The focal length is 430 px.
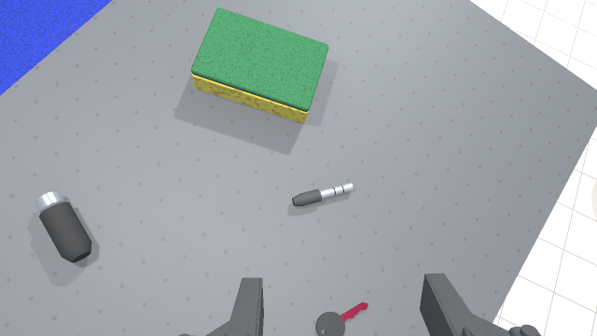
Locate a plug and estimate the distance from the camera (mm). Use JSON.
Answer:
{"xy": [319, 194], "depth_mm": 355}

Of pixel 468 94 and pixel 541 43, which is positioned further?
pixel 541 43

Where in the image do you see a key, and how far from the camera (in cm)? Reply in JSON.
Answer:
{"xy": [337, 321], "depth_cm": 33.5}

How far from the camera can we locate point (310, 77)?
0.362 meters

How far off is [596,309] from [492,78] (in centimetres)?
22.7

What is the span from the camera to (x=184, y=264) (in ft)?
1.097

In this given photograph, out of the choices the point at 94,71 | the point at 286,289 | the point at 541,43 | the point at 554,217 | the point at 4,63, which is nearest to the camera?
the point at 286,289

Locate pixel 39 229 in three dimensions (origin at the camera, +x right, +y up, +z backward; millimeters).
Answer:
(-197, -47, -327)

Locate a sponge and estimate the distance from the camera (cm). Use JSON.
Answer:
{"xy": [259, 65], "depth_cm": 35.8}

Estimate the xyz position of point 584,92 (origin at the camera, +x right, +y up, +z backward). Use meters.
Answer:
(0.290, 0.076, -0.435)

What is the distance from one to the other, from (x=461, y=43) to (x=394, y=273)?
24.1 cm

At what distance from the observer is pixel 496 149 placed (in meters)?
0.402

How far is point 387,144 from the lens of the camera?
388 mm

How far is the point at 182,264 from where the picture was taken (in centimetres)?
33.4

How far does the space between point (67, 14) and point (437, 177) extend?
116.3 cm

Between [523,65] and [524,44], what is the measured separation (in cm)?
2.6

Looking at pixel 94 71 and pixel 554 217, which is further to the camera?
pixel 554 217

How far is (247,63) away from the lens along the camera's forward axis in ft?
1.172

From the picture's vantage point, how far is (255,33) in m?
0.367

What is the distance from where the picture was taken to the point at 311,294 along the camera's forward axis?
341 millimetres
